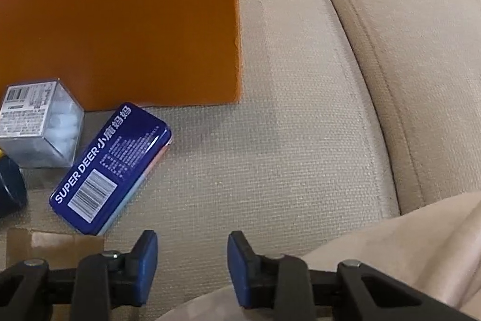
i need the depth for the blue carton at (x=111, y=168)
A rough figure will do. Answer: Its depth is about 21 centimeters.
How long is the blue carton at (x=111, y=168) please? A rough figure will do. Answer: 9 centimeters, roughly.
